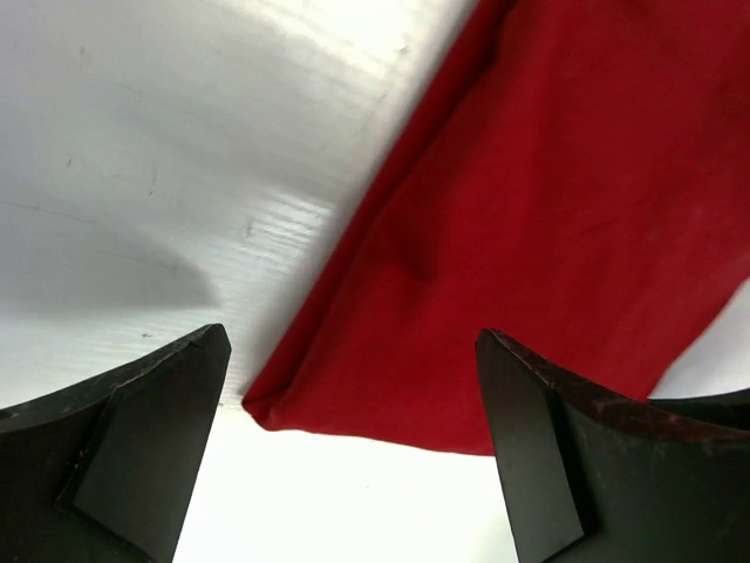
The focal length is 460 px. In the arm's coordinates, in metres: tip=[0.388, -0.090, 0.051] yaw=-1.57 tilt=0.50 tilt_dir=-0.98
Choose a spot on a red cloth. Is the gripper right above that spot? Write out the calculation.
Red cloth: at (558, 199)
Spot straight below the gripper: (319, 290)
Error right in the image ≈ 0.091 m
Error up in the image ≈ 0.026 m
Image right, in the arm's axes = (cos(yaw), sin(yaw)) = (cos(-1.57), sin(-1.57)) = (0.001, -1.000)
Image up, in the arm's axes = (-sin(yaw), cos(yaw)) = (1.000, 0.001)
Move = error right × image right + error up × image up = 0.091 × (0.001, -1.000) + 0.026 × (1.000, 0.001) = (0.026, -0.091) m
Target = tip + move = (0.388, -0.090) + (0.026, -0.091) = (0.414, -0.181) m
Length of the move = √(0.026² + (-0.091)²) = 0.095 m
Lined up (within 0.02 m)? 0.095 ≥ 0.02, so no
